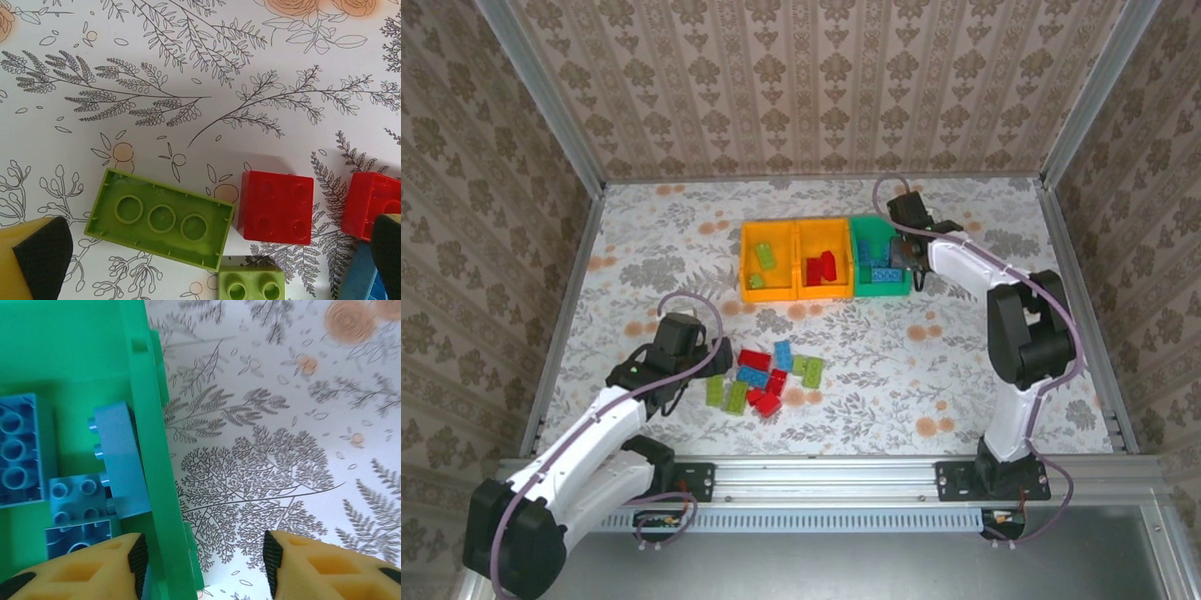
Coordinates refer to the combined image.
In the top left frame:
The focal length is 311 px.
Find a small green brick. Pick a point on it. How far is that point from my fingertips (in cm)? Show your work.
Where the fingertips would meet: pixel (220, 230), depth: about 9.4 cm
Small green brick: pixel (250, 286), depth: about 14.5 cm
Forward = object depth - fingertip depth = 14.5 - 9.4 = 5.1 cm
Right of the fingertips: about 1.5 cm
Down from the fingertips: about 4.6 cm
Straight-line distance = sqrt(forward^2 + right^2 + down^2) = sqrt(5.1^2 + 1.5^2 + 4.6^2) = 7.0 cm
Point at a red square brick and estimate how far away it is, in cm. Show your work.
Position in the image: (277, 205)
Opposite edges: (272, 242), (279, 174)
Apparent span = sqrt((279 - 272)^2 + (242 - 174)^2) = 68 px
Physical span: about 3.1 cm
Depth = focal length * physical span / apparent span = 311 * 3.1 / 68 = 14.2 cm
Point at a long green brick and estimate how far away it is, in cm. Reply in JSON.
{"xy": [160, 218], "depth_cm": 14.7}
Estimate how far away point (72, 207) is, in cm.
15.4
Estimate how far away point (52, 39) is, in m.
0.17
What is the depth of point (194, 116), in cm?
16.8
